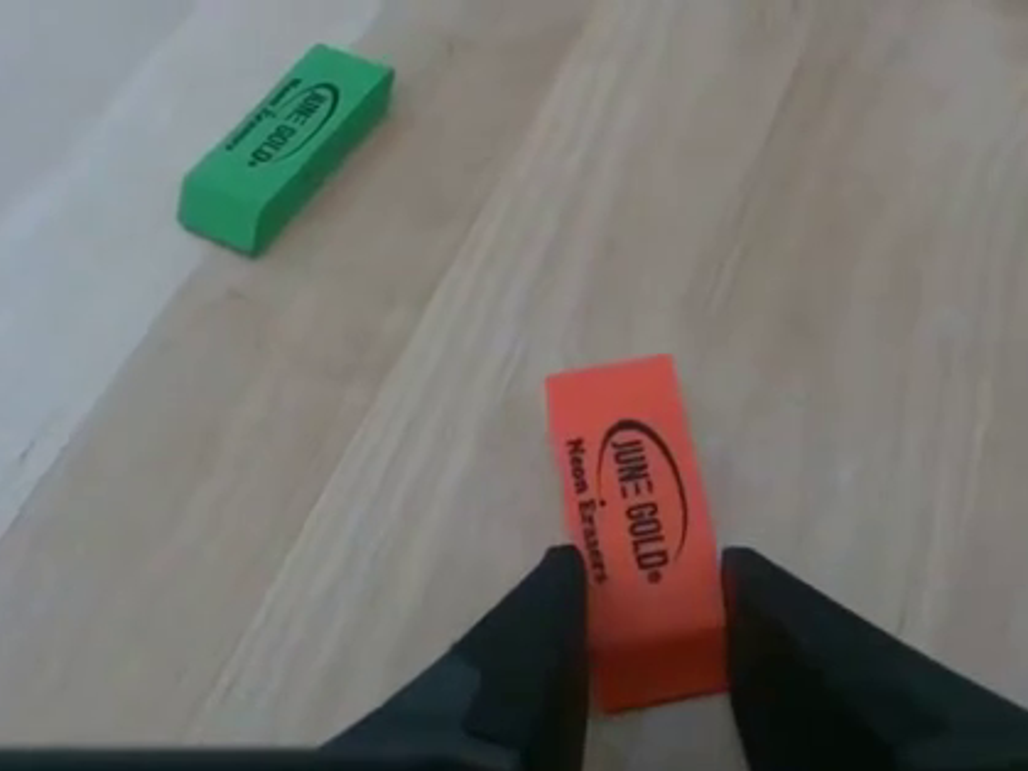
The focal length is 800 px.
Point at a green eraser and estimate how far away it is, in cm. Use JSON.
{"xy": [288, 151], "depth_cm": 14.5}
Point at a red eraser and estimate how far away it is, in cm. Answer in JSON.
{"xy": [631, 521], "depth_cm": 10.9}
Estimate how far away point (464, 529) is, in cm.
11.6
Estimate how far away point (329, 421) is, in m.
0.126
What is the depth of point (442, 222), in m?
0.141
